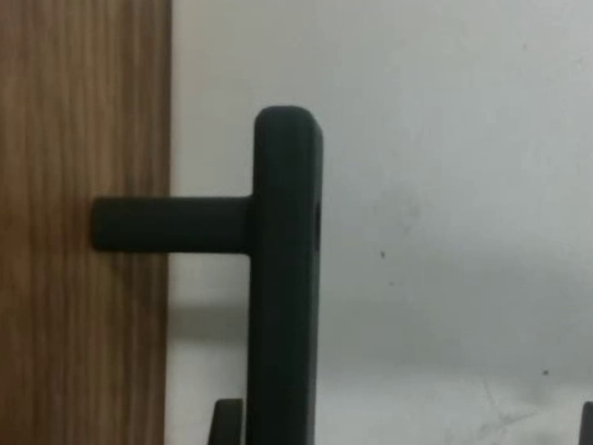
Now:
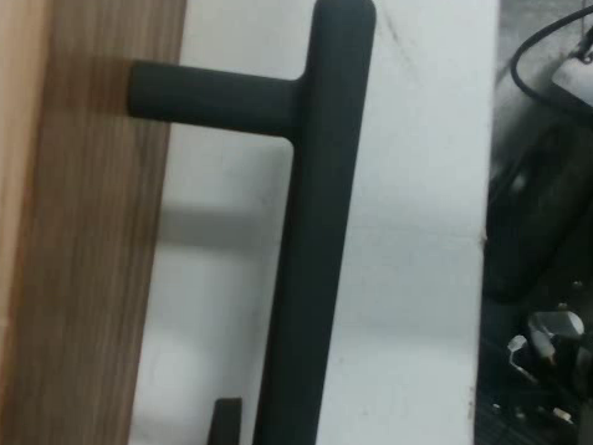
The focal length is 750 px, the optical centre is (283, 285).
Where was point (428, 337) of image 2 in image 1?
out of view
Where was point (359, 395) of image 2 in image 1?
out of view
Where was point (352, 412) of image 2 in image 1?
out of view
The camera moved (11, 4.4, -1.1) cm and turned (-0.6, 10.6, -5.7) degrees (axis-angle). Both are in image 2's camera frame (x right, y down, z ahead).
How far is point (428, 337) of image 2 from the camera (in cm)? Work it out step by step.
Same point in image 1: out of view, so can't triangulate
Depth: about 25.0 cm
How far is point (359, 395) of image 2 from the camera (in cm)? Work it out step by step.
Same point in image 1: out of view, so can't triangulate
Depth: about 25.1 cm
